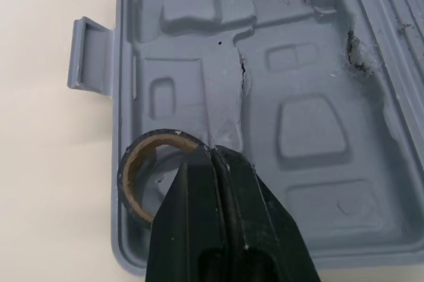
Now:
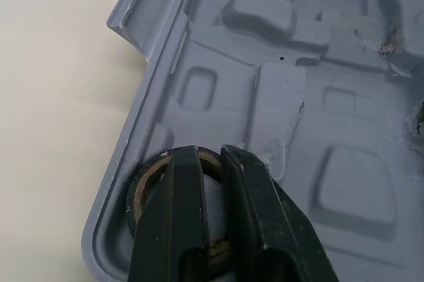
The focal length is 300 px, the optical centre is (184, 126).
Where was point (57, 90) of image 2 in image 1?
[61, 142]
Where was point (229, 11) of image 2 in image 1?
[163, 22]
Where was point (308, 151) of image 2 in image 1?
[264, 115]
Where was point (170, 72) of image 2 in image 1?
[133, 97]
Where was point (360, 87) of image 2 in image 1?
[296, 38]
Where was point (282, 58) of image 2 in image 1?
[220, 43]
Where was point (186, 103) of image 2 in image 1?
[156, 114]
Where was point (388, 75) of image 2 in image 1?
[316, 17]
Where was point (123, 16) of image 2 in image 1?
[77, 75]
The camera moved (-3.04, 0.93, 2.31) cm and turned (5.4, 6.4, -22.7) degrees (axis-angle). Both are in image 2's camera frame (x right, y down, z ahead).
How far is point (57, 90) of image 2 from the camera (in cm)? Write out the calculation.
In image 1: (61, 142)
Lens distortion: small
With the camera's turn undone = (61, 142) rotated by (-5.4, -6.4, 22.7) degrees = (18, 113)
Disparity in x = 18 - 57 = -39 px
Pixels from centre = 18 - 184 = -166 px
Depth = (focal length * move right - pixels from centre * move ahead) / disparity = (300 * (-3.04) - (-166) * 2.31) / (-39) = (-912 - (-383.46)) / (-39) = -528.54 / (-39) = 13.6 cm
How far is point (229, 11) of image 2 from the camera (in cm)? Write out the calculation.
In image 1: (163, 22)
Lens distortion: small
With the camera's turn undone = (163, 22) rotated by (-5.4, -6.4, 22.7) degrees = (167, 45)
Disparity in x = 167 - 229 = -62 px
Pixels from centre = 167 - 184 = -17 px
Depth = (focal length * move right - pixels from centre * move ahead) / disparity = (300 * (-3.04) - (-17) * 2.31) / (-62) = (-912 - (-39.27)) / (-62) = -872.73 / (-62) = 14.1 cm
